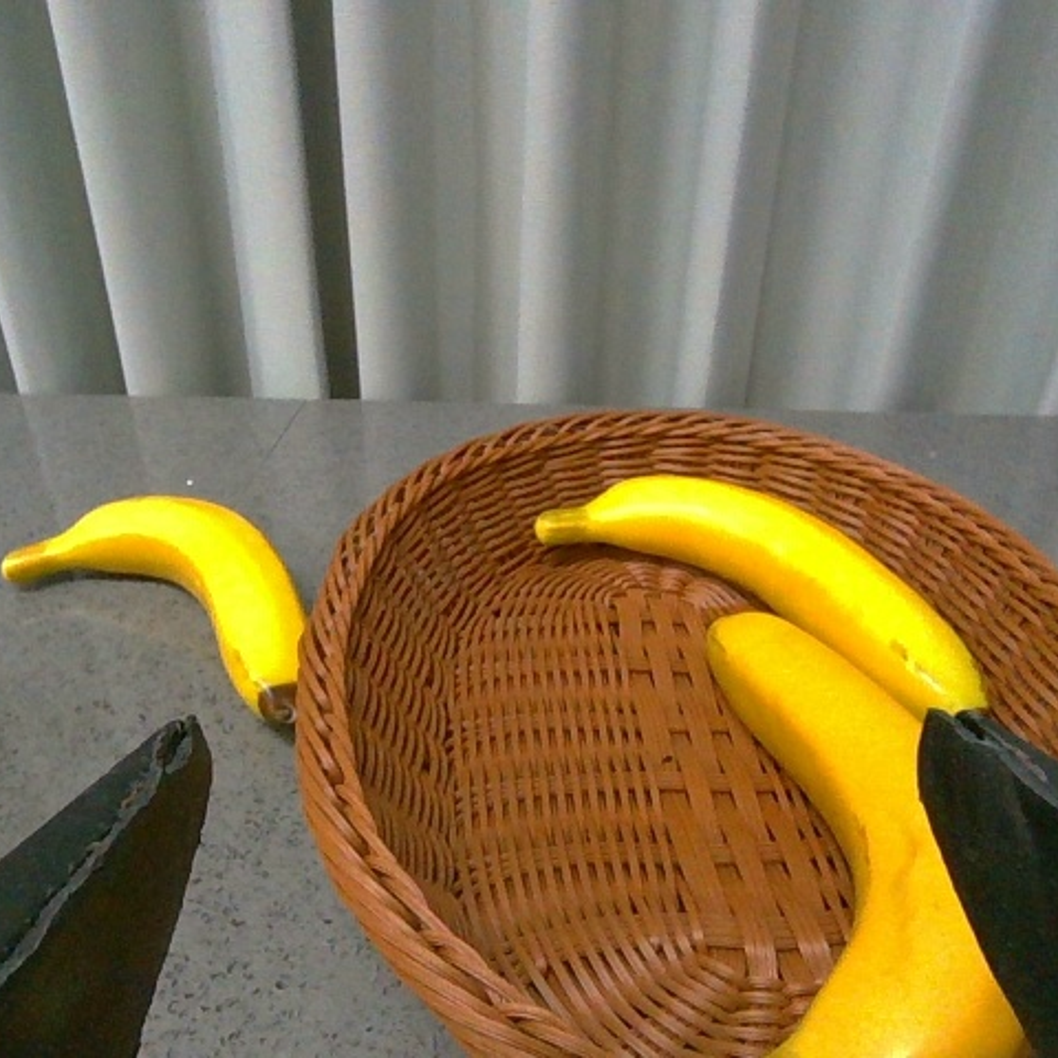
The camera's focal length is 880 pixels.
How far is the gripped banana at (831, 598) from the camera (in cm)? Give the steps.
Actual span ≈ 16.4 cm
Opposite edges: (602, 493), (975, 665)
Span in the image = √((975 − 602)² + (665 − 493)²) = 411 px
Depth = focal length × actual span ÷ span in the image = 880 × 16.4 ÷ 411 = 35.1 cm
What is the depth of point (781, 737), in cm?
28.7
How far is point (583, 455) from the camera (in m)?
0.411
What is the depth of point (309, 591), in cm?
40.9
